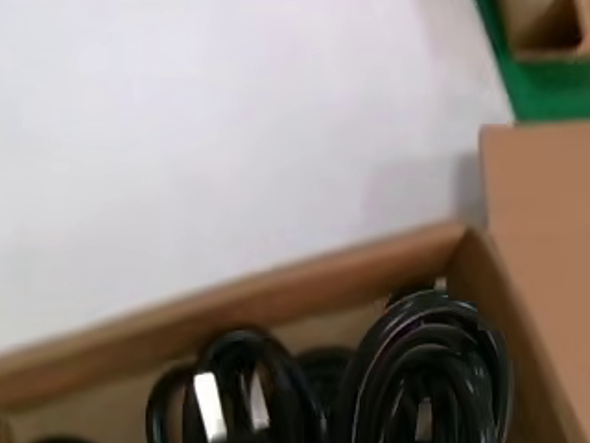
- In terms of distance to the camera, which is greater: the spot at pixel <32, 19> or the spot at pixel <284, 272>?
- The spot at pixel <32, 19>
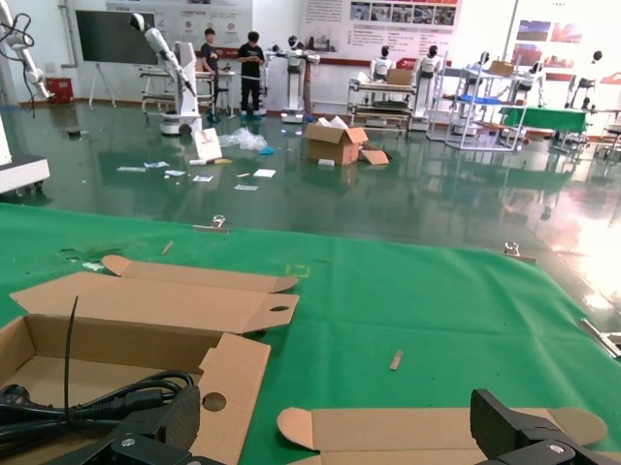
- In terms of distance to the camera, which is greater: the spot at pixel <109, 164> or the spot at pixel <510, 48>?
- The spot at pixel <510, 48>
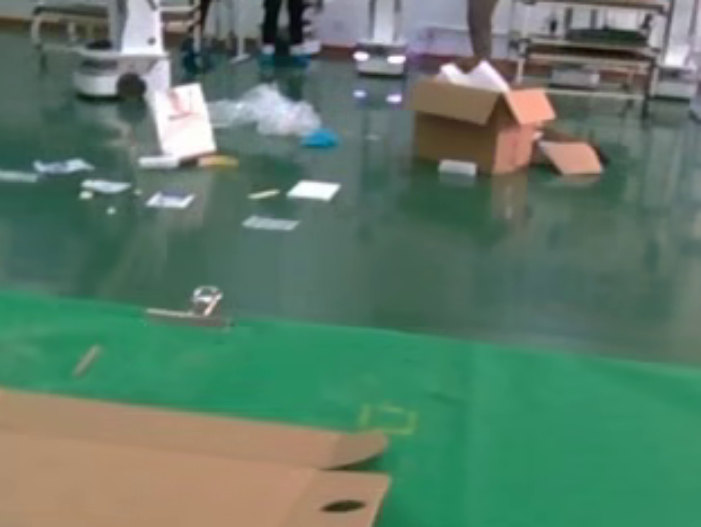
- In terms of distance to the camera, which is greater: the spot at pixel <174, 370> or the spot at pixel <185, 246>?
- The spot at pixel <185, 246>
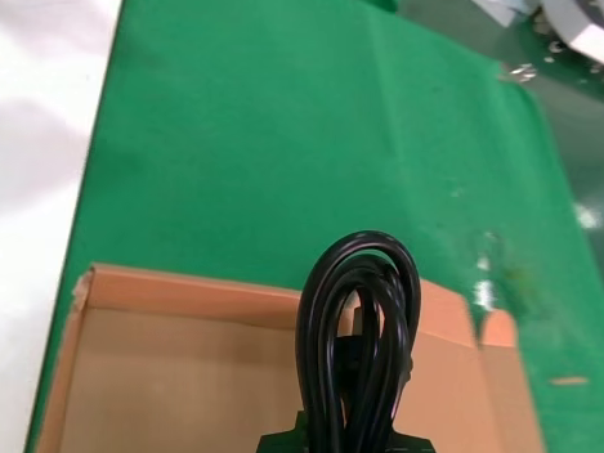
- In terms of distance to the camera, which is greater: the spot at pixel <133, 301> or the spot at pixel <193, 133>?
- The spot at pixel <193, 133>
